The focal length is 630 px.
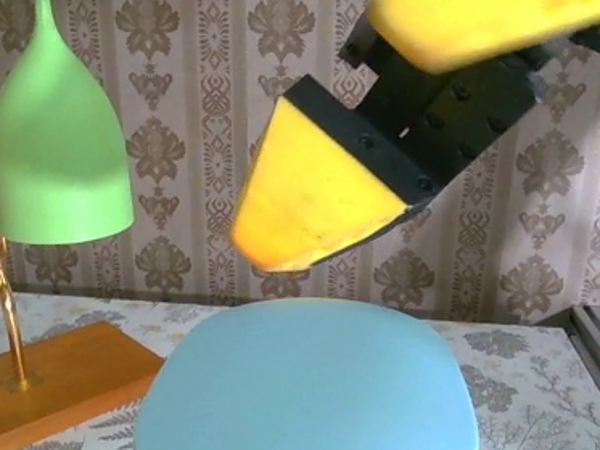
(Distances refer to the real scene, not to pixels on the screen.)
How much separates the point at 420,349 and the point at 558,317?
687 millimetres

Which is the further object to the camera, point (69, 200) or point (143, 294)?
point (143, 294)

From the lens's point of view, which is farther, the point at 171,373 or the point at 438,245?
the point at 438,245

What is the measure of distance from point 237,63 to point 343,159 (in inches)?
18.89

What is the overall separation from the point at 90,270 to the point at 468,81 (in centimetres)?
65.0

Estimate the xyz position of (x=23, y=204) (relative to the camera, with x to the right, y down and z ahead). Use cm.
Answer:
(-15.7, -1.1, 35.5)

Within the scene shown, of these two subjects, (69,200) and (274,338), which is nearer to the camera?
(274,338)

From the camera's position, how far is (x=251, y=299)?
2.434ft

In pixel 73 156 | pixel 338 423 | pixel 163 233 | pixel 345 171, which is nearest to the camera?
pixel 338 423

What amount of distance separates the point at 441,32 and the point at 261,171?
0.335ft

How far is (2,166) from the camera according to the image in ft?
1.165

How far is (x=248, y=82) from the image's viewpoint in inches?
26.26

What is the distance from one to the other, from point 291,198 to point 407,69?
58 millimetres

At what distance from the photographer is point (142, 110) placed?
691 mm

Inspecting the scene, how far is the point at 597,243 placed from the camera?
67.0 cm

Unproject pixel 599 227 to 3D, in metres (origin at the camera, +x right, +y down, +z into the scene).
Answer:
(0.318, 0.003, 0.665)

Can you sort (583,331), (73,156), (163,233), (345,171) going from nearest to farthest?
(345,171) → (73,156) → (583,331) → (163,233)

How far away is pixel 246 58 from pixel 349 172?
48.1 centimetres

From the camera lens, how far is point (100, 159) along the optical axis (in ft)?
1.193

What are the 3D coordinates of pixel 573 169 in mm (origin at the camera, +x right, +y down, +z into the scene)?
(283, -57, 651)

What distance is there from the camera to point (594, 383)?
540 millimetres

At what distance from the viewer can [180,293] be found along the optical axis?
2.468ft

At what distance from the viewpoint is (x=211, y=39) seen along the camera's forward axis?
0.660 meters
